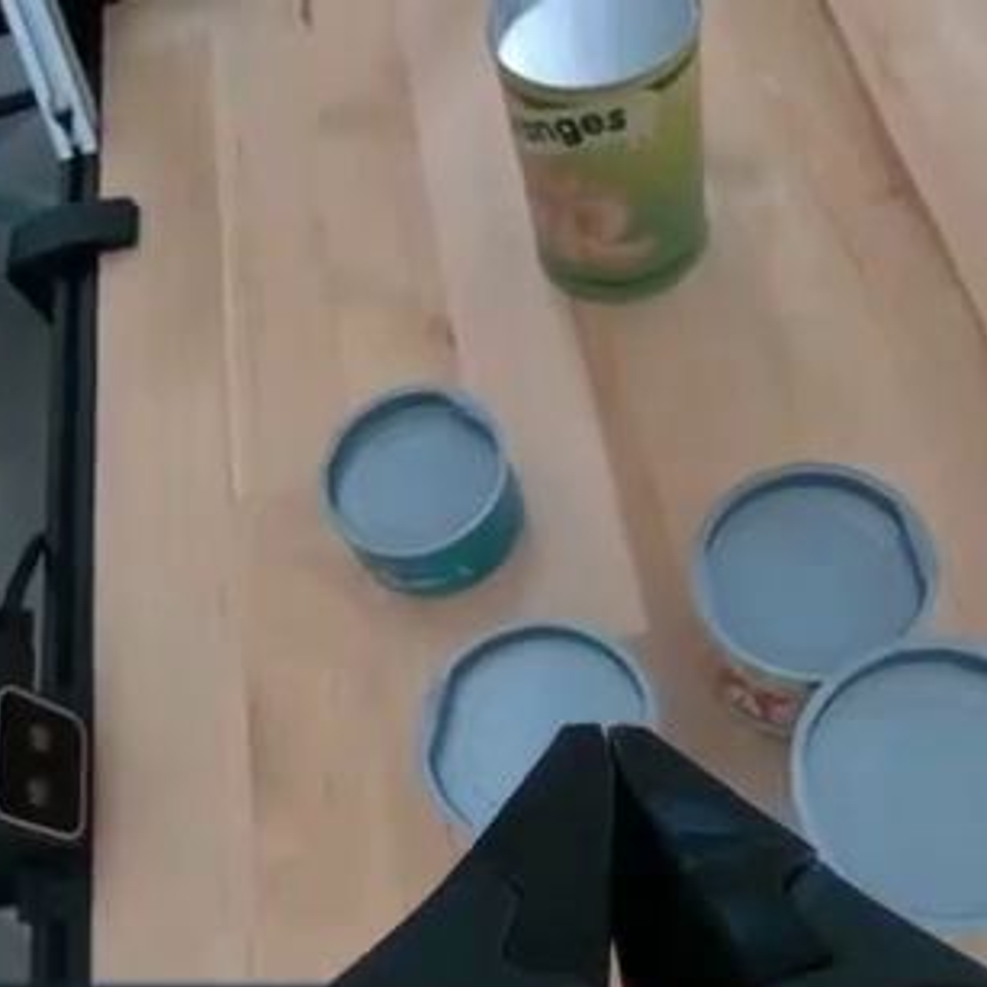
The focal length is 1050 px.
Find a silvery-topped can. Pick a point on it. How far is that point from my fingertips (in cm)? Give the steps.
Where the fingertips would meet: at (620, 765), depth ≈ 10.9 cm
Silvery-topped can: at (599, 69), depth ≈ 31.4 cm
Ahead = object depth - fingertip depth = 31.4 - 10.9 = 20.5 cm
Right of the fingertips ≈ 1.4 cm
Down from the fingertips ≈ -17.5 cm
Total distance = sqrt(ahead^2 + right^2 + down^2) = sqrt(20.5^2 + 1.4^2 + (-17.5)^2) = 27.0 cm
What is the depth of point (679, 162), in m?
0.349
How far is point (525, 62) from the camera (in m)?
0.321
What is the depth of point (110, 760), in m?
0.355
